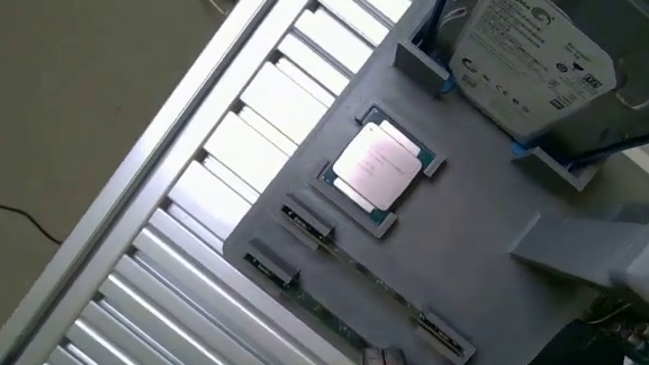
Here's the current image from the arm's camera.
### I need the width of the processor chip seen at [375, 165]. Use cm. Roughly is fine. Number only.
4

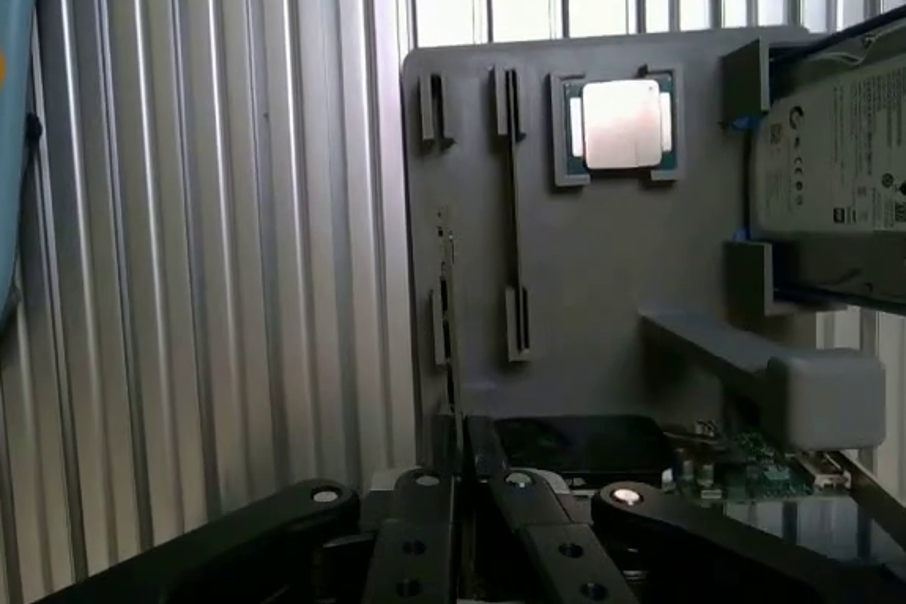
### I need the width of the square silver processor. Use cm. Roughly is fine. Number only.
5

